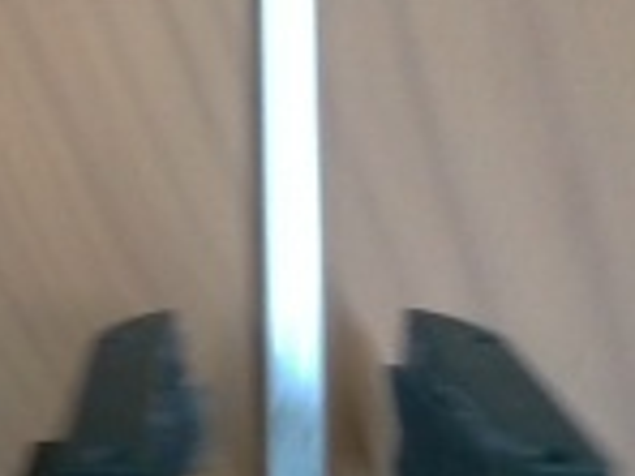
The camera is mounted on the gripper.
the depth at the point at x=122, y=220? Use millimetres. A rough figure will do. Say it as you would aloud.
One hundred seventeen millimetres.
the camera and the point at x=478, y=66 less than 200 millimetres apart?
Yes.
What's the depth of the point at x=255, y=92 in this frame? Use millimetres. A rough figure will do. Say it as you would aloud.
One hundred twenty-two millimetres.
